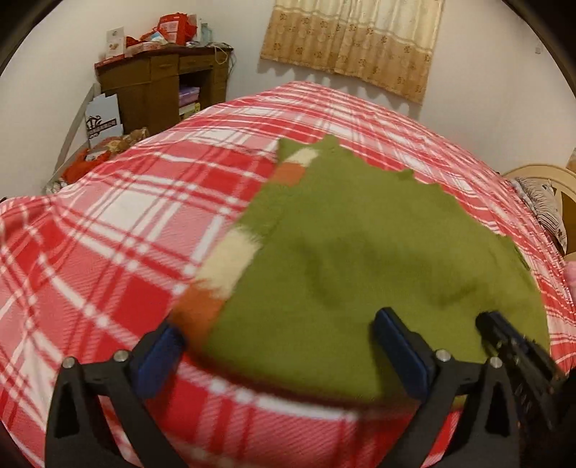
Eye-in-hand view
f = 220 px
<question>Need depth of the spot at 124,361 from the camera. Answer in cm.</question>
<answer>5.8 centimeters</answer>
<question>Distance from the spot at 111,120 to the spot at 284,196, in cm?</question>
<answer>169.6 centimeters</answer>
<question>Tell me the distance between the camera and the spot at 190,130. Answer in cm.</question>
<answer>28.0 centimeters</answer>
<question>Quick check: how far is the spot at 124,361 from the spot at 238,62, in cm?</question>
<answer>242.0 centimeters</answer>
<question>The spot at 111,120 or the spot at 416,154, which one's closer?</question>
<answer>The spot at 416,154</answer>
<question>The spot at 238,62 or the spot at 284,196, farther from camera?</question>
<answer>The spot at 238,62</answer>
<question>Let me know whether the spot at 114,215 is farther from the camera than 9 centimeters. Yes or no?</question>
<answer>Yes</answer>
